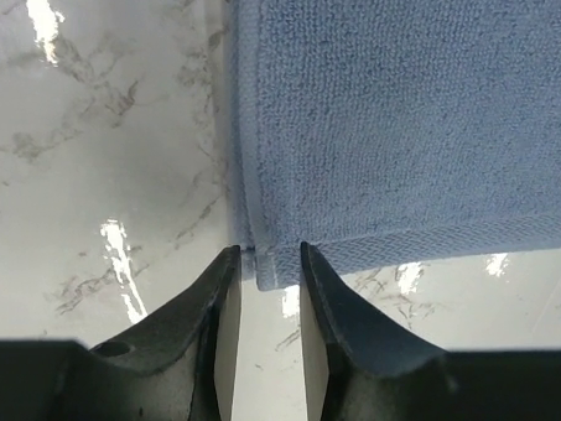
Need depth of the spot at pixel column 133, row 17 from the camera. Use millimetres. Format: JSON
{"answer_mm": 113}
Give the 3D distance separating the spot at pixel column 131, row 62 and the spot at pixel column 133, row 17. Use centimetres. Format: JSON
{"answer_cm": 1.1}
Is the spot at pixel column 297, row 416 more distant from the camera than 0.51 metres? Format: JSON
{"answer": false}
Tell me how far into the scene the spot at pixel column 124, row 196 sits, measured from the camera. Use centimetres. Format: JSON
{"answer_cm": 14.5}
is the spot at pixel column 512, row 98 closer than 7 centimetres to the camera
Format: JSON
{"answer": false}
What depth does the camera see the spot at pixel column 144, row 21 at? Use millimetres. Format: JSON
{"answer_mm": 114}
